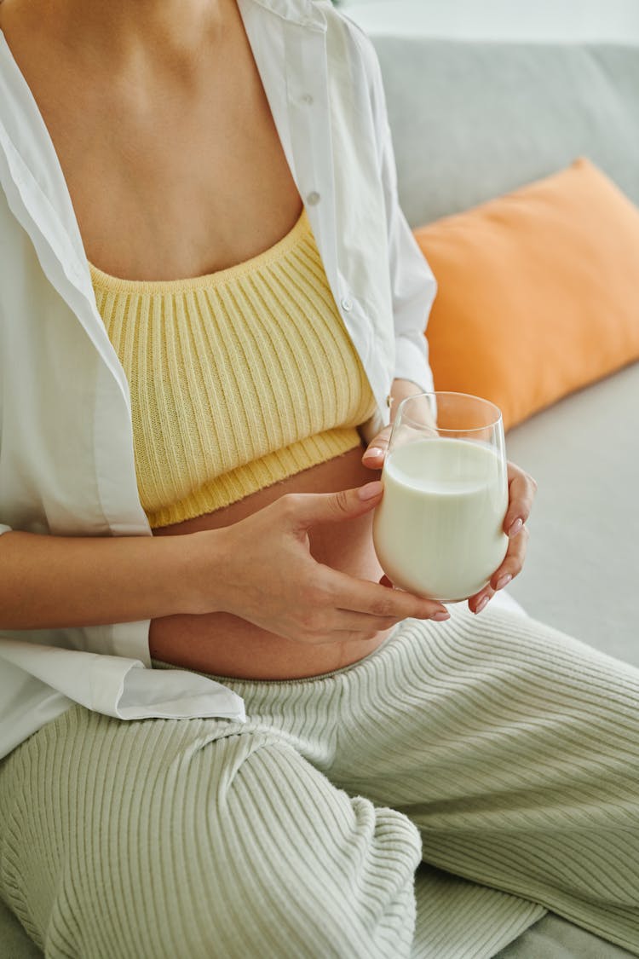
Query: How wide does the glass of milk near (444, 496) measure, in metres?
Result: Roughly 0.072m
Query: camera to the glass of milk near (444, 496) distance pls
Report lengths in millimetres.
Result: Roughly 865mm
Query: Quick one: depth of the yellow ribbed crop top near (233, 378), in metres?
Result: Roughly 0.998m
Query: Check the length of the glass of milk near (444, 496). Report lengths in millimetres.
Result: Roughly 119mm
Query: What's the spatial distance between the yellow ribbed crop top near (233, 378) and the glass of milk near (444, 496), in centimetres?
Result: Roughly 19.9cm
